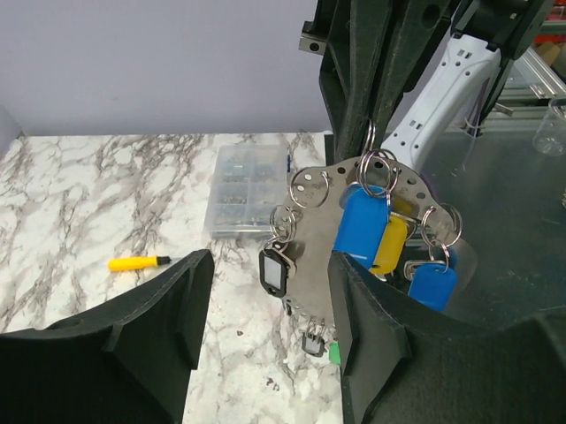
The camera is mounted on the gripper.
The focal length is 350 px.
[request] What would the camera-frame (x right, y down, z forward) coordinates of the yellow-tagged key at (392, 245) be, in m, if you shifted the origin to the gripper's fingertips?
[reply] [0.062, -0.004, 0.031]
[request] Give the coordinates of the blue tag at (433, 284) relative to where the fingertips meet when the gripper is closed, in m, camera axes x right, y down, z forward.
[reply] [0.087, 0.018, 0.037]
